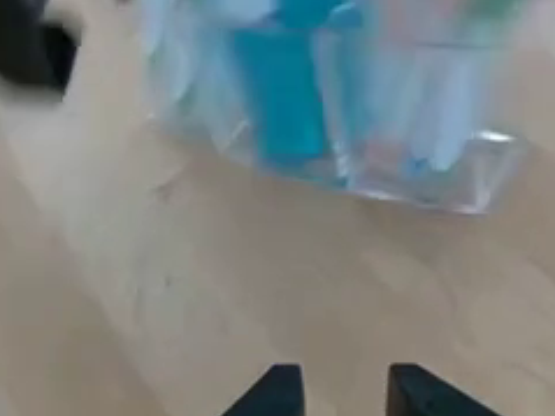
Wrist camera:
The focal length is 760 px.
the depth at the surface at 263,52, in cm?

29.6 cm from the camera.

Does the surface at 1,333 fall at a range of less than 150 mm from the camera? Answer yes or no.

no

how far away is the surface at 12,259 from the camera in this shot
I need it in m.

Approximately 0.336 m.

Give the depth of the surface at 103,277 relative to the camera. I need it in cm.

That's 31.6 cm.

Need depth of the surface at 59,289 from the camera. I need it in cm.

Its depth is about 31.7 cm.

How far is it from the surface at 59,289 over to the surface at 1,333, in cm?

About 3.0 cm, straight-line.

